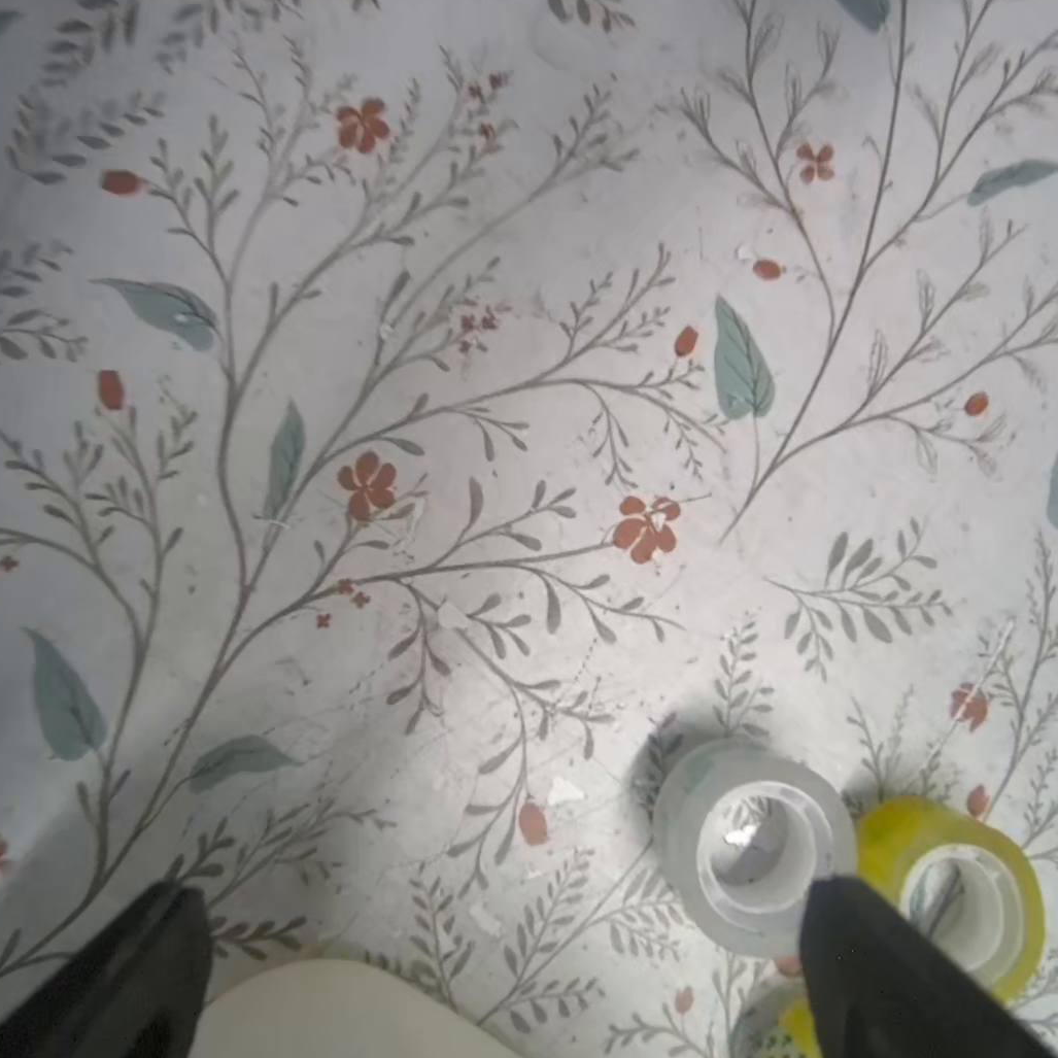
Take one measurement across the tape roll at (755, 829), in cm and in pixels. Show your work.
Real size ~ 4.3 cm
Opposite edges: (693, 919), (800, 765)
Apparent size = sqrt((800 - 693)**2 + (919 - 765)**2) = 188 px
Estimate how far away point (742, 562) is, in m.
0.191
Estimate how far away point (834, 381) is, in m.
0.195
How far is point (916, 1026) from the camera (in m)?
0.071
